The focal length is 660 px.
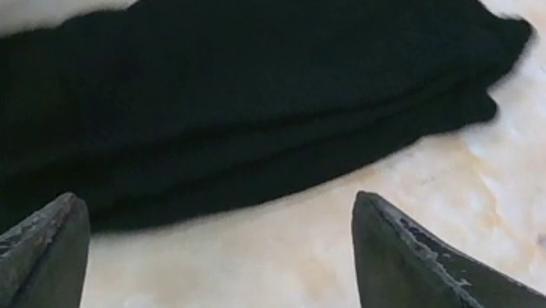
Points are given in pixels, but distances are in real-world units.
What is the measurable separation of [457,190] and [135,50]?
0.150 m

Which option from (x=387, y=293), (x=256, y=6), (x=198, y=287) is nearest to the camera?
(x=387, y=293)

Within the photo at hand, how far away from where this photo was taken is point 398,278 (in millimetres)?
113

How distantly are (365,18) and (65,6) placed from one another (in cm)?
13.1

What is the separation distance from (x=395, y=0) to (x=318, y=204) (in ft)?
0.324

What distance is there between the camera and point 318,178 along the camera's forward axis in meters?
0.274

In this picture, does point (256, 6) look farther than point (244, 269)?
Yes

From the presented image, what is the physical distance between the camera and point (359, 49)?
0.922 ft

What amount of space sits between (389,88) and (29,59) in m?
0.145

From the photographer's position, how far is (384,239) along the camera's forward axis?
123 mm

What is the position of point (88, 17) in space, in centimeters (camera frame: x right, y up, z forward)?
(-7.6, 5.7, 26.4)

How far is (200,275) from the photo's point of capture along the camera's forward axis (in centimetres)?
25.4

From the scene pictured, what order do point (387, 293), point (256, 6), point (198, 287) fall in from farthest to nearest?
1. point (256, 6)
2. point (198, 287)
3. point (387, 293)

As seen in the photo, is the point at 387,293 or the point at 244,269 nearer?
the point at 387,293

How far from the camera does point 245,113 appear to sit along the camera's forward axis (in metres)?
0.258

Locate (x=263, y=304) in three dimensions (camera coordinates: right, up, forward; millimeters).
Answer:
(-4, -58, 256)

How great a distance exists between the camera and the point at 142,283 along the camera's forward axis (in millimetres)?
248

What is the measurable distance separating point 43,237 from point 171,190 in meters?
0.141

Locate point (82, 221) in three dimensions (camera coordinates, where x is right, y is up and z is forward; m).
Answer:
(-0.041, -0.014, 0.139)

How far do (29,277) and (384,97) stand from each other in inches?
7.63

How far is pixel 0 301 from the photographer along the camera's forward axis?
0.300ft

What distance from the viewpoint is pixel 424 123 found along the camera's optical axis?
0.931 feet
